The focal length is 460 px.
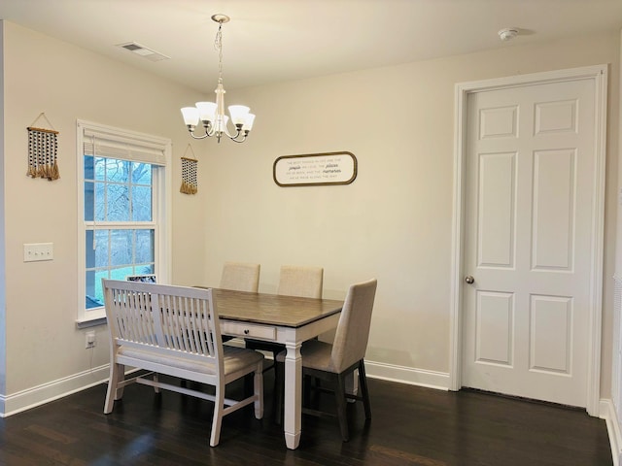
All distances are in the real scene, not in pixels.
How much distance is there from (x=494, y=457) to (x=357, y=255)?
181 cm

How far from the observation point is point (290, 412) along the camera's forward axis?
254 centimetres

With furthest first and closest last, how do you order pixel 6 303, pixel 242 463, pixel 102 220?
pixel 102 220 > pixel 6 303 > pixel 242 463

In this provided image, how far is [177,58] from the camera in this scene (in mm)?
3557

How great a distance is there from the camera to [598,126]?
3021 millimetres

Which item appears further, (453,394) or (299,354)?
(453,394)

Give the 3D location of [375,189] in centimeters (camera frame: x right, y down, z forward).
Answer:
(54, -36, 377)

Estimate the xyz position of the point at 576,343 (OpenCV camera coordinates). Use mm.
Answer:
(1841, 764, 3152)

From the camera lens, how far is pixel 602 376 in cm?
303

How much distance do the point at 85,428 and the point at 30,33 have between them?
8.50ft

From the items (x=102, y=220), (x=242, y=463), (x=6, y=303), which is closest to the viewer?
(x=242, y=463)

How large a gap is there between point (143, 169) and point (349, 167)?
183 cm

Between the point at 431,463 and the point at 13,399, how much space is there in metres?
2.65

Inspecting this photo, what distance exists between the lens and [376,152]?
3760 millimetres

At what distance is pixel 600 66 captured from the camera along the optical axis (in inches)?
118

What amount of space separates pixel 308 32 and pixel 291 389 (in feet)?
7.46

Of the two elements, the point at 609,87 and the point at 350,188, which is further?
the point at 350,188

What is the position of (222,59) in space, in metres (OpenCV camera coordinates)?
(-0.70, -1.37, 3.58)

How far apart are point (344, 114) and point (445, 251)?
1432 mm

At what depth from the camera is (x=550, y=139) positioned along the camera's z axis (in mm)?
3209

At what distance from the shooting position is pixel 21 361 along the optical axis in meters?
3.04

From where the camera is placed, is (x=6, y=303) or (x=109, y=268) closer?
(x=6, y=303)

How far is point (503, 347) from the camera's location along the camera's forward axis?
3381 mm
